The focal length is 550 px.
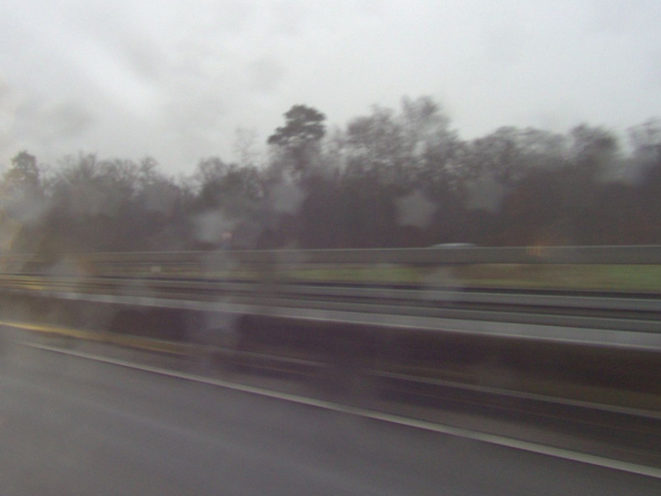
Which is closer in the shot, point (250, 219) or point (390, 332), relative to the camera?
point (390, 332)

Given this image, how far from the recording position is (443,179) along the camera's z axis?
274 inches

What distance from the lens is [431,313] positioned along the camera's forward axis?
682cm

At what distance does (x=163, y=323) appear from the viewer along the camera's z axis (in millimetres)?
9019

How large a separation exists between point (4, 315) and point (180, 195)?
56307mm

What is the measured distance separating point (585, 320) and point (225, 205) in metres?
47.0

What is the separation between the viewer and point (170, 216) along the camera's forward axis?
6600 centimetres

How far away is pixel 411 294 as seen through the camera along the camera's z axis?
22.9ft

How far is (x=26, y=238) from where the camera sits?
201 feet

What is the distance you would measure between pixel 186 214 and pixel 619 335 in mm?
50292

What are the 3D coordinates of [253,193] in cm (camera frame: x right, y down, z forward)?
(-788, -539, 5593)

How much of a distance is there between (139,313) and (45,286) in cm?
276

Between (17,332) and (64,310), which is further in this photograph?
(64,310)

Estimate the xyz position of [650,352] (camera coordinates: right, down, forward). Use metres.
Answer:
(3.05, 0.98, 5.87)

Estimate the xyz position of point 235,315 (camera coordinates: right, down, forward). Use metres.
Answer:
(-1.67, 1.15, 9.60)

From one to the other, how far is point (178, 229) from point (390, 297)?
172 ft

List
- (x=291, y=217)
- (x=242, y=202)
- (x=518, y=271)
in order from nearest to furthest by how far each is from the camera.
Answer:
(x=518, y=271) → (x=242, y=202) → (x=291, y=217)

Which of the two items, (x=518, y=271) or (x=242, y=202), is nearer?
(x=518, y=271)

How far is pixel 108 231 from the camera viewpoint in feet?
176

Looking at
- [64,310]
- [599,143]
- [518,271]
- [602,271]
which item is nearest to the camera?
[602,271]

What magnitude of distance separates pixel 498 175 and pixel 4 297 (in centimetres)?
1273

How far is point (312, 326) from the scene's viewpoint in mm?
8860

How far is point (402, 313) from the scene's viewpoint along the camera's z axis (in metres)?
7.08
